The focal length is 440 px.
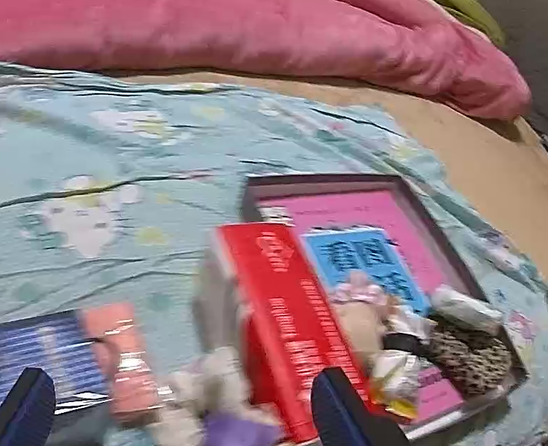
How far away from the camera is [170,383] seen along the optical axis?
306 mm

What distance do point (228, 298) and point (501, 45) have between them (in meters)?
1.690

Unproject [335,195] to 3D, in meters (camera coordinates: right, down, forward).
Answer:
(0.076, -0.033, 0.535)

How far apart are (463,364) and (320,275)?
17.0 cm

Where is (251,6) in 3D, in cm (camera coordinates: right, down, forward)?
(-2.5, -39.2, 73.5)

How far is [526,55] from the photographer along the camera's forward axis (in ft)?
4.813

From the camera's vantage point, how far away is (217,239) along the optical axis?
0.332 m

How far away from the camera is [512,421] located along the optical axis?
0.403 meters

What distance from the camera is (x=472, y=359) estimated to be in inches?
15.23

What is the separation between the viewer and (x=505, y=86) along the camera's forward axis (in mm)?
1041

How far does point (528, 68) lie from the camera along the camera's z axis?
1.466 meters

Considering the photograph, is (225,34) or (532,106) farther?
(532,106)

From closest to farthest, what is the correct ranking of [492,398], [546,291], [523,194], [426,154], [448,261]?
1. [492,398]
2. [448,261]
3. [546,291]
4. [426,154]
5. [523,194]

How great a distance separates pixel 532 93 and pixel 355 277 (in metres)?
1.530

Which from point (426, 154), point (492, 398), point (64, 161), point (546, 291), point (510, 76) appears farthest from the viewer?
point (510, 76)

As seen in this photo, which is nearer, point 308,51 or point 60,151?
point 60,151

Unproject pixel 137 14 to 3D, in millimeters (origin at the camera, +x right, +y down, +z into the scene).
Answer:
(-193, -323, 598)

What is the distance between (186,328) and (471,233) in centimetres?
46.7

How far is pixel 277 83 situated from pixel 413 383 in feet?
1.801

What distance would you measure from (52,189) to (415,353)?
0.375m

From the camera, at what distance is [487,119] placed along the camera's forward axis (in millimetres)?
1163

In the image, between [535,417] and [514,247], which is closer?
[535,417]

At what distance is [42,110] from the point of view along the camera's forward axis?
1.495 feet
